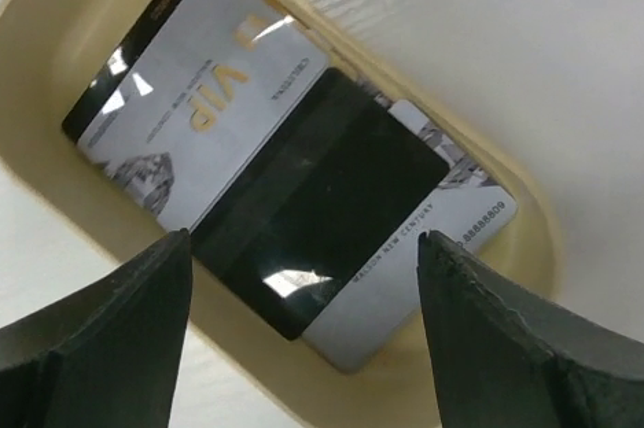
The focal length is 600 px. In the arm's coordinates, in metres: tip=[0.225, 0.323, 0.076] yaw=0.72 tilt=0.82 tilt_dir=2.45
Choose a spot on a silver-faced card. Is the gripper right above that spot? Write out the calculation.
Silver-faced card: at (198, 104)
Spot straight below the gripper: (331, 210)
Offset right in the picture ≈ -0.047 m
Offset up in the picture ≈ 0.036 m
Picture right, in the arm's axes = (cos(yaw), sin(yaw)) = (cos(0.72), sin(0.72)) = (0.752, 0.659)
Picture up, in the arm's axes = (-sin(yaw), cos(yaw)) = (-0.659, 0.752)
Move = offset right × picture right + offset up × picture up = -0.047 × (0.752, 0.659) + 0.036 × (-0.659, 0.752) = (-0.059, -0.004) m
New position = tip + move = (0.225, 0.323) + (-0.059, -0.004) = (0.166, 0.319) m
Length of the move = √((-0.059)² + (-0.004)²) = 0.059 m
Lined up (within 0.02 m)? 0.059 ≥ 0.02, so no
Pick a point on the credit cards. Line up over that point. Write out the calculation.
Credit cards: at (335, 185)
Spot straight below the gripper: (331, 210)
Offset right in the picture ≈ 0.002 m
Offset up in the picture ≈ 0.008 m
Picture right, in the arm's axes = (cos(yaw), sin(yaw)) = (cos(0.72), sin(0.72)) = (0.752, 0.659)
Picture up, in the arm's axes = (-sin(yaw), cos(yaw)) = (-0.659, 0.752)
Move = offset right × picture right + offset up × picture up = 0.002 × (0.752, 0.659) + 0.008 × (-0.659, 0.752) = (-0.004, 0.007) m
New position = tip + move = (0.225, 0.323) + (-0.004, 0.007) = (0.221, 0.330) m
Length of the move = √((-0.004)² + 0.007²) = 0.008 m
Lined up already (within 0.02 m)? 0.008 < 0.02, so yes
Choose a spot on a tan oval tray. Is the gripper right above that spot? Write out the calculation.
Tan oval tray: at (348, 420)
Spot straight below the gripper: (331, 210)
Offset right in the picture ≈ 0.008 m
Offset up in the picture ≈ -0.063 m
Picture right, in the arm's axes = (cos(yaw), sin(yaw)) = (cos(0.72), sin(0.72)) = (0.752, 0.659)
Picture up, in the arm's axes = (-sin(yaw), cos(yaw)) = (-0.659, 0.752)
Move = offset right × picture right + offset up × picture up = 0.008 × (0.752, 0.659) + (-0.063) × (-0.659, 0.752) = (0.048, -0.042) m
New position = tip + move = (0.225, 0.323) + (0.048, -0.042) = (0.273, 0.281) m
Length of the move = √(0.048² + (-0.042)²) = 0.064 m
Lined up (within 0.02 m)? 0.064 ≥ 0.02, so no
